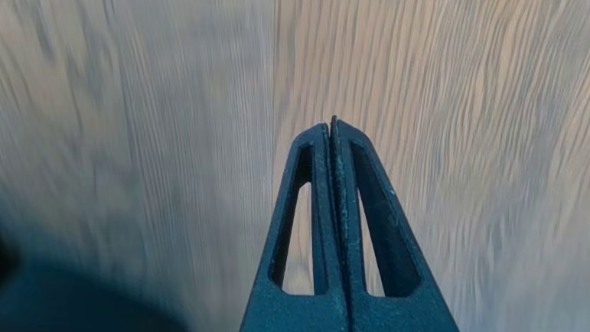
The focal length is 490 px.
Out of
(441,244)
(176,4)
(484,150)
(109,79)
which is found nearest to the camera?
(176,4)

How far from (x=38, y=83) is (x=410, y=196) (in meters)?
0.348

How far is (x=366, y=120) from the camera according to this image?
42.6 cm

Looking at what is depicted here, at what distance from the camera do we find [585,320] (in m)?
0.566

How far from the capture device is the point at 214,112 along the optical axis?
42.2 centimetres

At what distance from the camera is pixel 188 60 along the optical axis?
1.305 ft

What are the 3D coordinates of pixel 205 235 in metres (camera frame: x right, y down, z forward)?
(-0.092, 0.070, 0.493)

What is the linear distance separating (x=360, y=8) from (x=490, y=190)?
219 mm

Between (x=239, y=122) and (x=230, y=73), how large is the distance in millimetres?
45

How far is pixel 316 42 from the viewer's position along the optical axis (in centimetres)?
39.0

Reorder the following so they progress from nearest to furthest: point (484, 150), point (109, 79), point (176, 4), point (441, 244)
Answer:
point (176, 4) < point (109, 79) < point (484, 150) < point (441, 244)

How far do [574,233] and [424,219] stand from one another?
0.159 meters

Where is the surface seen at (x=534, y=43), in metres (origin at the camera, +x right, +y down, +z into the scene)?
(0.193, -0.099, 0.394)

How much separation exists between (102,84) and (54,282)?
0.619 ft

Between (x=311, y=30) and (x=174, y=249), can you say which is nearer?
(x=311, y=30)

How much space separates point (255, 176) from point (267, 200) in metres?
0.029

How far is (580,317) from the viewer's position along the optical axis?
1.848 feet

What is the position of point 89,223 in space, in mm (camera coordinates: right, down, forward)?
(-207, 58, 487)

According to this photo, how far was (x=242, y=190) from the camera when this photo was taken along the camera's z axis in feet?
1.520

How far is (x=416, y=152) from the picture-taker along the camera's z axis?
1.460 feet

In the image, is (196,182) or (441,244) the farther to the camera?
(441,244)

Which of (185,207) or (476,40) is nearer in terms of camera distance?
(476,40)

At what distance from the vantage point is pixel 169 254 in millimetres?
507
